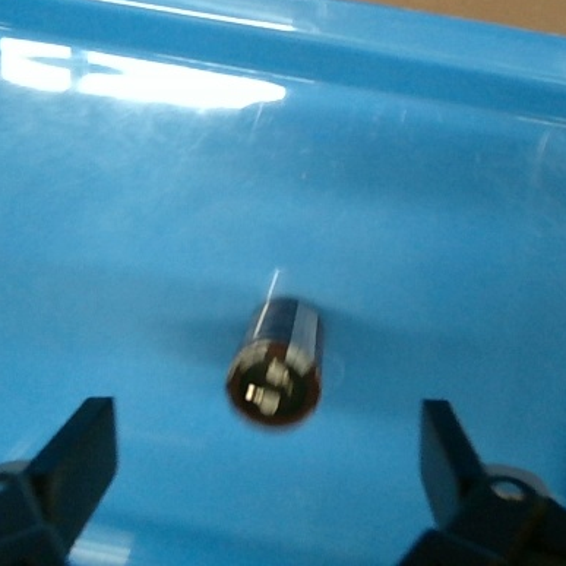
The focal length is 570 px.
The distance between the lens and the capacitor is 171 mm.
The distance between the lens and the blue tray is 212 mm.
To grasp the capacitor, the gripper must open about 27 mm.
